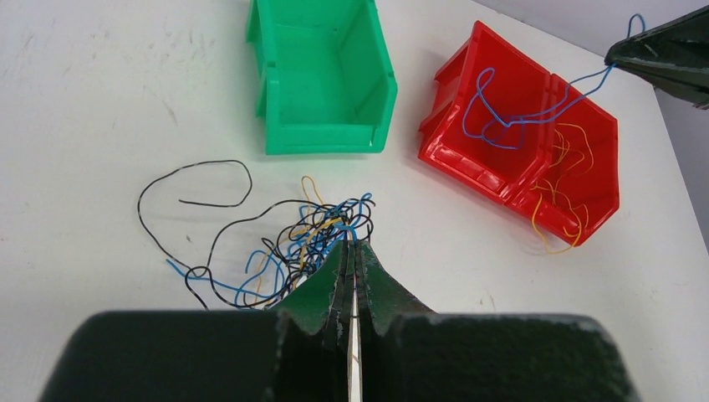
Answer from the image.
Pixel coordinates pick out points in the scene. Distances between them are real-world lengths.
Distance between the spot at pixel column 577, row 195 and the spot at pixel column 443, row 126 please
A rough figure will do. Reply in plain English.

The segment joining the spot at pixel column 577, row 195 and the spot at pixel column 443, row 126 has a length of 23 cm.

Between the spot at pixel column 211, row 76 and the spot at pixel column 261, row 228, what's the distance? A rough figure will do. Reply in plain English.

A string stretched from the spot at pixel column 211, row 76 to the spot at pixel column 261, row 228 would measure 16 cm.

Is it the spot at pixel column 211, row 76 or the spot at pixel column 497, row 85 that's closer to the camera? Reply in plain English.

Comparing the spot at pixel column 211, row 76 with the spot at pixel column 497, row 85, the nearer to the camera is the spot at pixel column 211, row 76.

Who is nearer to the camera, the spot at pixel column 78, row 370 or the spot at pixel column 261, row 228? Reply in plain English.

Looking at the spot at pixel column 78, row 370 and the spot at pixel column 261, row 228, what sits nearer the lens is the spot at pixel column 78, row 370.

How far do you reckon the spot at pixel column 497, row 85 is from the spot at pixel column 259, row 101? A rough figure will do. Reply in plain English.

Taking depth into account, the spot at pixel column 497, row 85 and the spot at pixel column 259, row 101 are 32 cm apart.

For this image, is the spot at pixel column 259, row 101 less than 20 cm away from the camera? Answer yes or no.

no

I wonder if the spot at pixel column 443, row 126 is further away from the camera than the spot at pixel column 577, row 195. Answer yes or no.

no

